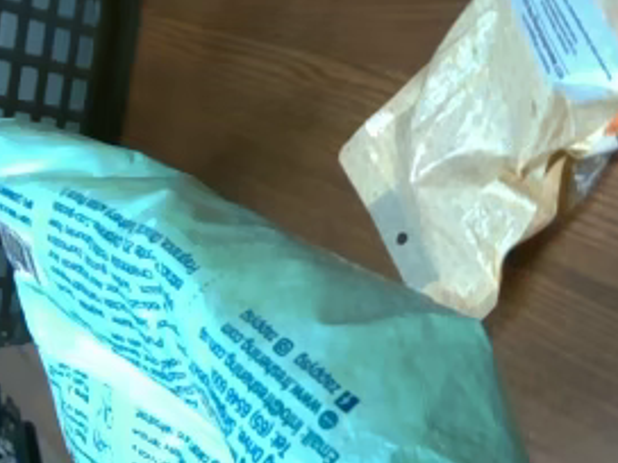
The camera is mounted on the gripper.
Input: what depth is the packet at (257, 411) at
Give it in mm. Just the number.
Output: 77
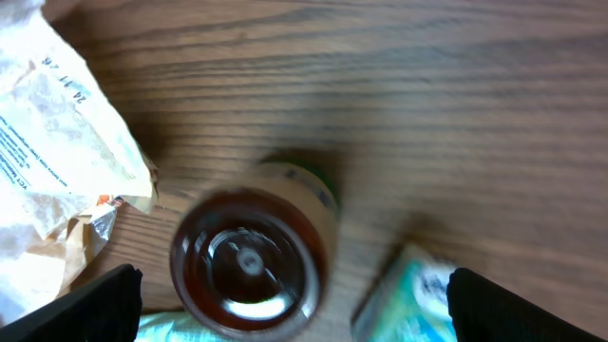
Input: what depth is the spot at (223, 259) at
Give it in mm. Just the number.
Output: 113
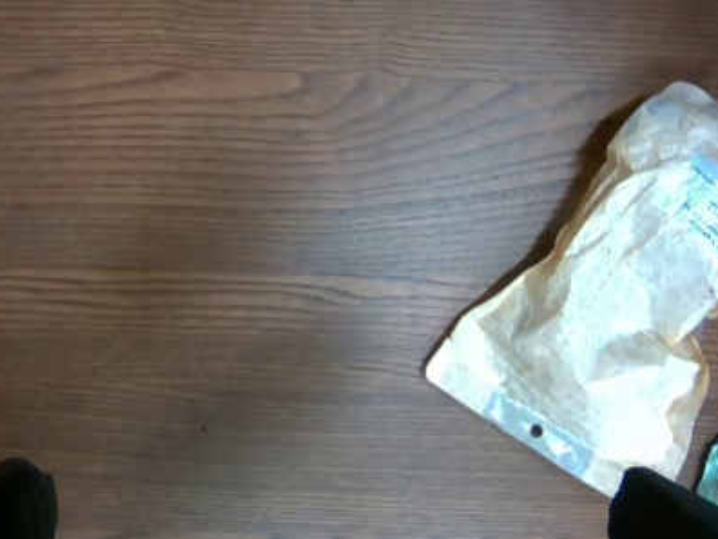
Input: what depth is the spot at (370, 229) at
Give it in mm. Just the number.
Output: 364
